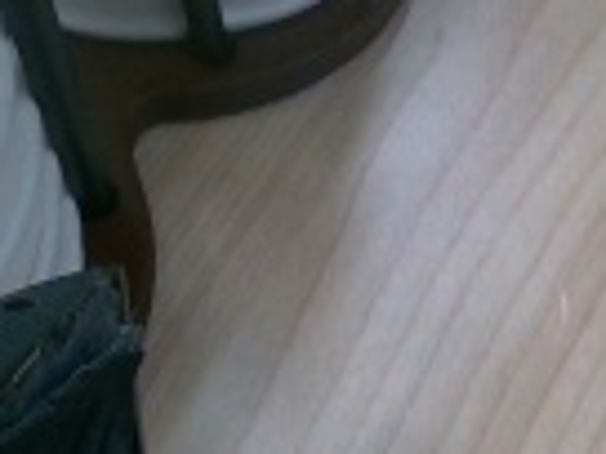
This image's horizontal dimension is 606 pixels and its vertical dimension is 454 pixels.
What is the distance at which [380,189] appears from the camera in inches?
7.47

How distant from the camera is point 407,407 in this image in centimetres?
16.9

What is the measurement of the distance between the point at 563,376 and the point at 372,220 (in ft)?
0.154

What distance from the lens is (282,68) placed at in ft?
0.628

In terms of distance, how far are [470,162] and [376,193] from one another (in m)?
0.020

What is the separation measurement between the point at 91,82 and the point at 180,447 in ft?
0.228

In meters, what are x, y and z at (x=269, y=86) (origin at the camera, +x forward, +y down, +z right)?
(0.194, -0.027, -0.006)

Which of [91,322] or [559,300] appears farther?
[559,300]

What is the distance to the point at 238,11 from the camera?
0.611 feet

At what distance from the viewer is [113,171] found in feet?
0.581

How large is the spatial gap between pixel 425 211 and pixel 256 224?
0.032 m

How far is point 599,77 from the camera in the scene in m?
0.202

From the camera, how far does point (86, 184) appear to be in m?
0.167

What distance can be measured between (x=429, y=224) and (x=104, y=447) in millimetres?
108

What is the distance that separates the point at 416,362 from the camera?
0.173 metres

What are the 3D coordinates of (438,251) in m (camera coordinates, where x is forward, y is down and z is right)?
(0.183, 0.005, 0.026)

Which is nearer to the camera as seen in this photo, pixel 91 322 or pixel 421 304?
pixel 91 322

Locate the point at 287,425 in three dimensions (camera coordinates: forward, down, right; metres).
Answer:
(0.168, 0.034, -0.002)

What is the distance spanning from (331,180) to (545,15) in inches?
2.47

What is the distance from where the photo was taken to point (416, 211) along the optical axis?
0.187 m
